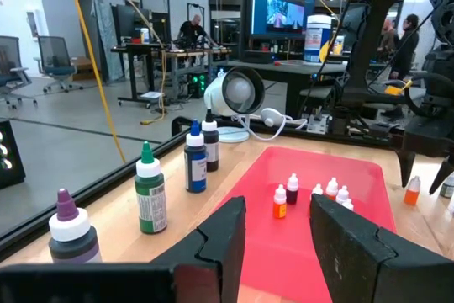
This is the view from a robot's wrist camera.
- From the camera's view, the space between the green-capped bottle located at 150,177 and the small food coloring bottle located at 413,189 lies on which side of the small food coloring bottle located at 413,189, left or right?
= left
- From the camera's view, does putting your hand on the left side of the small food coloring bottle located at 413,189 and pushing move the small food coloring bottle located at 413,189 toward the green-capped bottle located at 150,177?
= no
